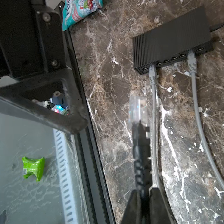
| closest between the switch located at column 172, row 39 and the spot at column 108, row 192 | the switch located at column 172, row 39 |
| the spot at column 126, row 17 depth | 15 inches |
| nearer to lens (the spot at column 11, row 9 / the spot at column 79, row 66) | the spot at column 11, row 9 |
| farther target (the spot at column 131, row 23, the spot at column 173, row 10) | the spot at column 131, row 23 |
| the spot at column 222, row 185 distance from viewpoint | 7 inches |
